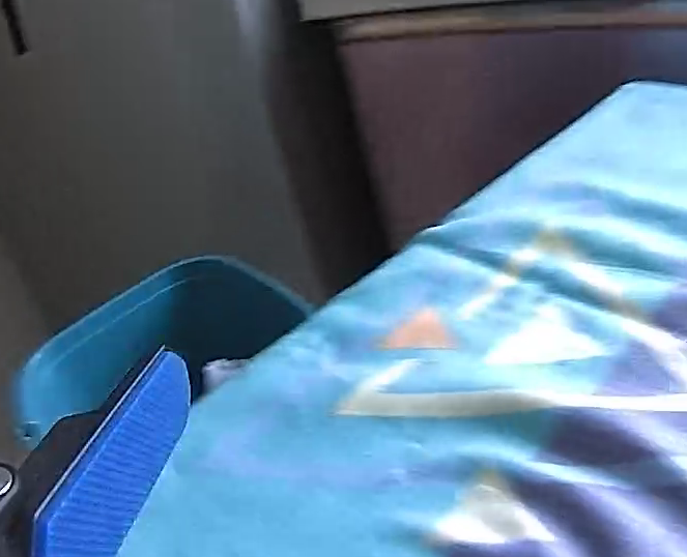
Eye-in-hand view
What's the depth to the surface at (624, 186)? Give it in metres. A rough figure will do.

0.32

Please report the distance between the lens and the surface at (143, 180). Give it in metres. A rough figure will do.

0.88

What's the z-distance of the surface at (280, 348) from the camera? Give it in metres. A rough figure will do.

0.29

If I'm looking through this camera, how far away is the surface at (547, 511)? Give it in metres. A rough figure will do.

0.19

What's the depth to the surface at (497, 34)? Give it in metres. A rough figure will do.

0.59

